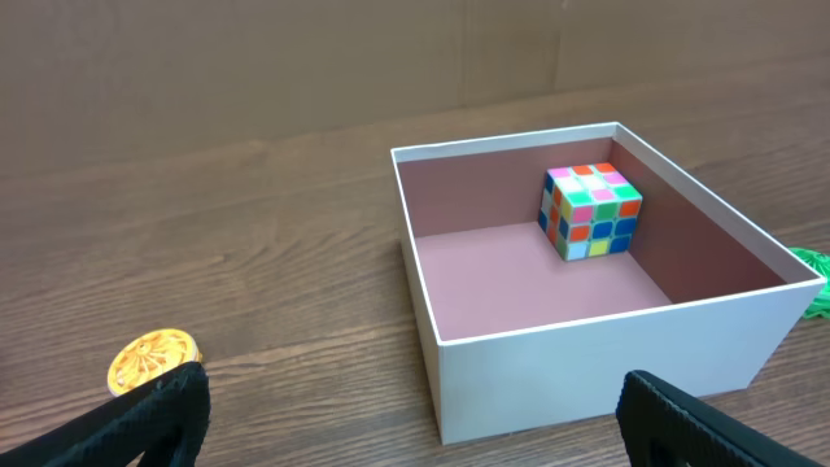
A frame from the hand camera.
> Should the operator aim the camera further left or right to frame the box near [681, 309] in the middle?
right
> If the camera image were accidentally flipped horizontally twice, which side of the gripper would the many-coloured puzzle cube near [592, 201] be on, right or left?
right
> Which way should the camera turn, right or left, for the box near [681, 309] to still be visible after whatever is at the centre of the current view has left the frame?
right
